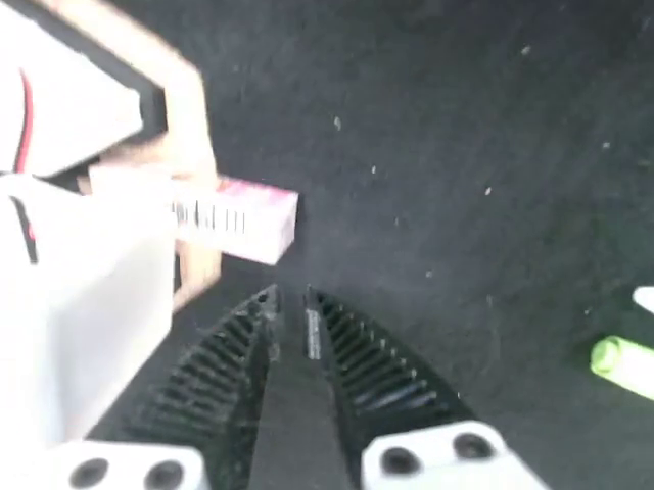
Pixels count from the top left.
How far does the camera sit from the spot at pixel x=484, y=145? around 11.9 centimeters
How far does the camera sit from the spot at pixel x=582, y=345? around 13.9 centimeters
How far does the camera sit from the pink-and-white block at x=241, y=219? around 12.7 centimeters
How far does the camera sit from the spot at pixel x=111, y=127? around 12.6 centimeters
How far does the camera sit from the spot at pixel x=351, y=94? around 12.0 centimeters
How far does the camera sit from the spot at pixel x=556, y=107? around 11.3 centimeters
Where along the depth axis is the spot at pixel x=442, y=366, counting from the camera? around 15.0 centimeters
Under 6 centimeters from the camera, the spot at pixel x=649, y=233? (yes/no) no
